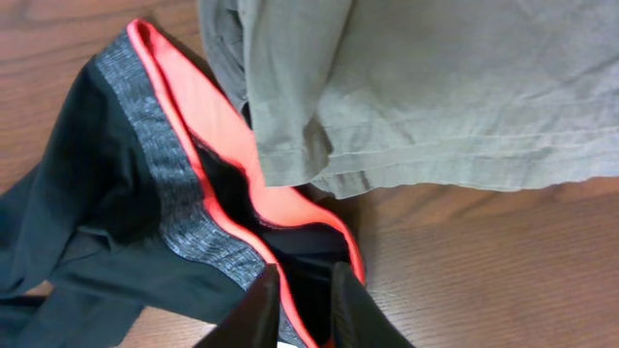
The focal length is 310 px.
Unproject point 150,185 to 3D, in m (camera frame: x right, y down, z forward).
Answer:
(-0.131, 0.011, 0.263)

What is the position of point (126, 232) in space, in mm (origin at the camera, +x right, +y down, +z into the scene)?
(-135, 45, 234)

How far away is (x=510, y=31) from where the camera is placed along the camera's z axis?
169mm

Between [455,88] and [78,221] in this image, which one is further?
[78,221]

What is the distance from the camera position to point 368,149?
19.8cm

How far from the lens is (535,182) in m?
0.20

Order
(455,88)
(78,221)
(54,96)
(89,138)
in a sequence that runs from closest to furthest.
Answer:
1. (455,88)
2. (78,221)
3. (89,138)
4. (54,96)

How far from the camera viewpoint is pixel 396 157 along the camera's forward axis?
205 mm

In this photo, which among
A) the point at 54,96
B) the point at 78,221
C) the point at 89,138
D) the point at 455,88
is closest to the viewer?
the point at 455,88

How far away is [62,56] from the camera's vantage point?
275 millimetres

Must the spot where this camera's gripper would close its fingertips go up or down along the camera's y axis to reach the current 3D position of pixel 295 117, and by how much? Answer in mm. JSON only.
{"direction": "up", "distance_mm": 66}

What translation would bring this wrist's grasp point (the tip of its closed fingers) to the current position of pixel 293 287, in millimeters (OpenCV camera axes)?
(-10, 53, 145)

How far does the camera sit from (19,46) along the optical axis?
0.28 m

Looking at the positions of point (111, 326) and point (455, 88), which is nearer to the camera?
point (455, 88)

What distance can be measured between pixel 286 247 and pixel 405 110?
0.13 m

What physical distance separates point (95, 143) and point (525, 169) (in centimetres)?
31.9

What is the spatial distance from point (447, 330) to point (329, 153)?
7.30 inches

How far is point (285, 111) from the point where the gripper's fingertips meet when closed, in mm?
110

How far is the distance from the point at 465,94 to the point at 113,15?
28.5 cm

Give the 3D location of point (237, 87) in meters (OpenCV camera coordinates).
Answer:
(-0.042, -0.051, 0.190)

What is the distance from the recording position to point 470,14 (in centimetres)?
17.0

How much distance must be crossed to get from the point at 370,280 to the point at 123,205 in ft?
0.69

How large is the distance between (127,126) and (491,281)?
1.073ft

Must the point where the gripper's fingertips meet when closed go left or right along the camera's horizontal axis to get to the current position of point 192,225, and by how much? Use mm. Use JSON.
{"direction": "left", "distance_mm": 81}

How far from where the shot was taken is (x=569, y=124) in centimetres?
17.7

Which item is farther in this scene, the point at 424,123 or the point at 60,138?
the point at 60,138

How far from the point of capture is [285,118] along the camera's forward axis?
17.9 centimetres
